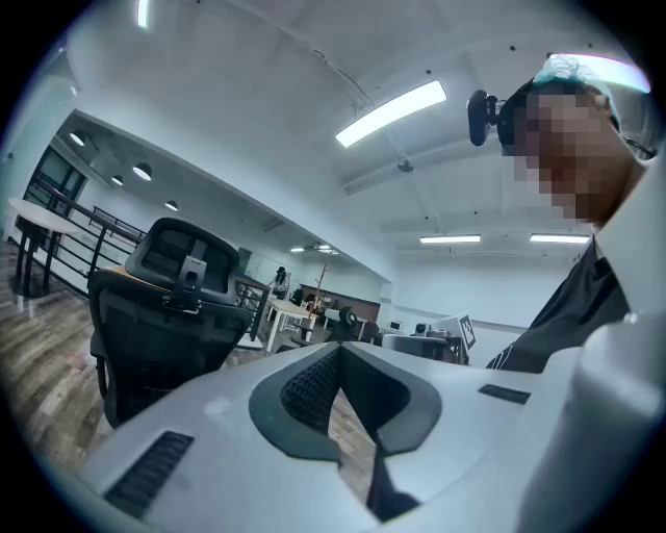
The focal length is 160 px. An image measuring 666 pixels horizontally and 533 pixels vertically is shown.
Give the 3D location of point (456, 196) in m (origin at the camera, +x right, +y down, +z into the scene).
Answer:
(2.312, -1.326, 2.400)

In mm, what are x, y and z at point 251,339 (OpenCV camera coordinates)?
(-1362, 1215, 2259)

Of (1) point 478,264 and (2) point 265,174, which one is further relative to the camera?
(1) point 478,264

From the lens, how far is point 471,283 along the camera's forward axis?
324.5 cm

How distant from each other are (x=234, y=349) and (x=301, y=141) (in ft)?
12.098

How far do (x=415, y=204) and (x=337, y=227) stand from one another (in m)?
1.764

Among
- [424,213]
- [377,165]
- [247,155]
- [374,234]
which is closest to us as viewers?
[247,155]

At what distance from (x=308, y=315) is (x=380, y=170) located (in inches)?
112.68

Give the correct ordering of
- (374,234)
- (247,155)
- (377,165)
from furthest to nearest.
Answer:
(374,234) → (377,165) → (247,155)

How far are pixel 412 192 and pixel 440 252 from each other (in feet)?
7.055

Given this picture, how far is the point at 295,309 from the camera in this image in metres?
2.788

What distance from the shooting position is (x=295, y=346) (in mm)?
2937

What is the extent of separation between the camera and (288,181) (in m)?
2.582

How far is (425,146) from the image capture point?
1.877 metres

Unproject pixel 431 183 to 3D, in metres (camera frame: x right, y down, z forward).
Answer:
(1.771, -1.507, 2.419)

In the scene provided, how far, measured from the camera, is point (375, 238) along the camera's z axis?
426.0 cm

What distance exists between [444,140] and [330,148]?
1.921 metres

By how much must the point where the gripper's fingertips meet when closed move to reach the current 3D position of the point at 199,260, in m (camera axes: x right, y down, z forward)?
(-0.363, -0.067, 0.229)

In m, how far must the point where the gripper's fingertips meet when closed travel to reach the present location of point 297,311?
2.780

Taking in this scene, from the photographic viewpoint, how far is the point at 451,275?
3.668m

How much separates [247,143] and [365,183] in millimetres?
2246

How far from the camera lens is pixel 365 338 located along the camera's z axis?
470.1 centimetres

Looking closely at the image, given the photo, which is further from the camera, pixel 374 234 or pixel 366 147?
pixel 374 234

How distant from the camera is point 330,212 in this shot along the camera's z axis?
10.589 ft

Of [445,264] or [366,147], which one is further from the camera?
[445,264]

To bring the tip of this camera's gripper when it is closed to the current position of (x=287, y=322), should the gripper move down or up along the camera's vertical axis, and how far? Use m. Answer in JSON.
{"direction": "down", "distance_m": 1.424}

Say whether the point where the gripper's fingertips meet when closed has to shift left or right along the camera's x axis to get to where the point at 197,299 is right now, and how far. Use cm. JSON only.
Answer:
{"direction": "left", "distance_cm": 36.8}
